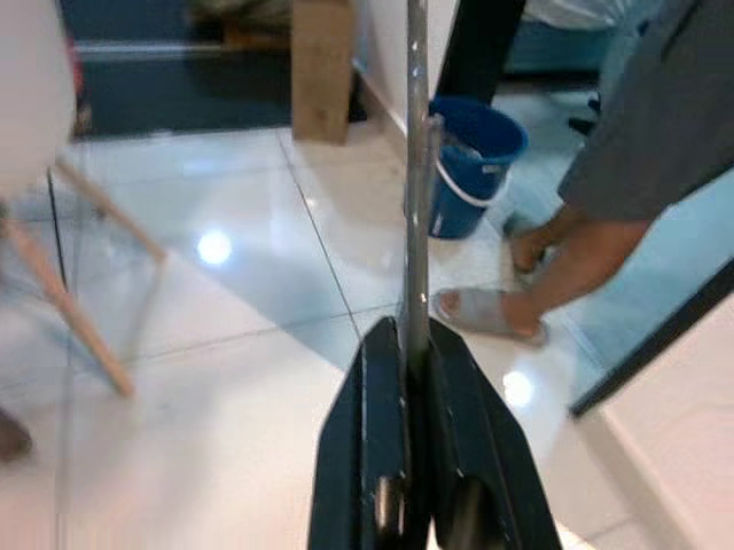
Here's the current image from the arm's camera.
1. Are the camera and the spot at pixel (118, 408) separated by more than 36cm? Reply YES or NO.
YES
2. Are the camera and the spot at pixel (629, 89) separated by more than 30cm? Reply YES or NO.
YES
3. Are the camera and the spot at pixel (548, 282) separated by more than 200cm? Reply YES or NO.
NO
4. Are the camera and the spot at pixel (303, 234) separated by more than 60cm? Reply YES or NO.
YES
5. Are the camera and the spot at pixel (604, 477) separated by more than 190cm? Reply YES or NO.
NO
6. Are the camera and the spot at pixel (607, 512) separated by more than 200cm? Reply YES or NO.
NO
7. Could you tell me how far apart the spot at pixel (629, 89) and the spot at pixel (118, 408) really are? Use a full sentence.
As the crow flies, the spot at pixel (629, 89) to the spot at pixel (118, 408) is 95.6cm.
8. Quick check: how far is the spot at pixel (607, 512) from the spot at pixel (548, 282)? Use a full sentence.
In the real scene, the spot at pixel (607, 512) and the spot at pixel (548, 282) are separated by 41.2cm, point to point.
